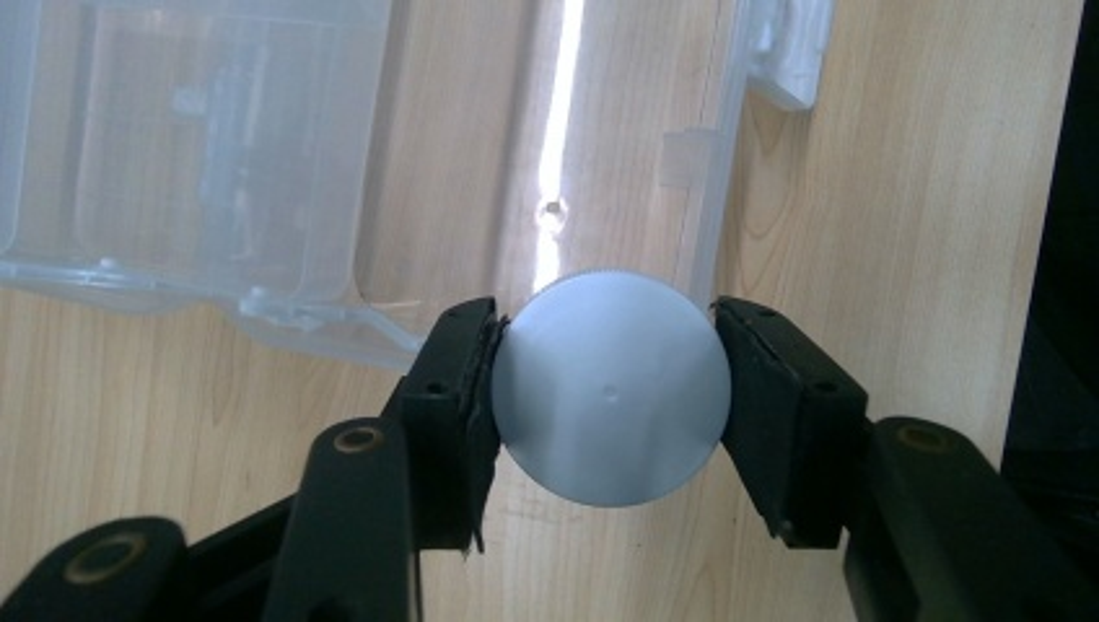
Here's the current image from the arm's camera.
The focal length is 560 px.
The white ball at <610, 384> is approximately 1.5 inches in width.
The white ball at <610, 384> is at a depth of 3.5 inches.
